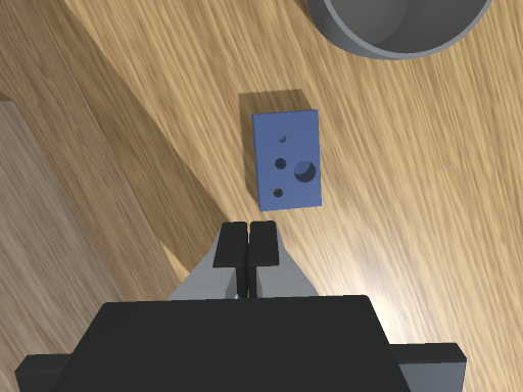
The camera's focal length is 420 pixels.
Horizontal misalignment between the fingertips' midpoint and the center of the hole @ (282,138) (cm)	5.8
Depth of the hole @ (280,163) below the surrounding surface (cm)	1.7
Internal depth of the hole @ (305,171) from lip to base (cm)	1.0
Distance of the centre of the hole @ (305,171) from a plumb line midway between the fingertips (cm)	8.6
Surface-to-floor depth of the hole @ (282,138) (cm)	0.4
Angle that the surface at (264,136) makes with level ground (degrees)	0
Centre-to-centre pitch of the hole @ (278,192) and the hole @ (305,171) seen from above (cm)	3.7
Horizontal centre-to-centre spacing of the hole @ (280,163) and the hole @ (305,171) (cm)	2.9
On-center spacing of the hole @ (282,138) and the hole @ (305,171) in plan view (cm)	4.4
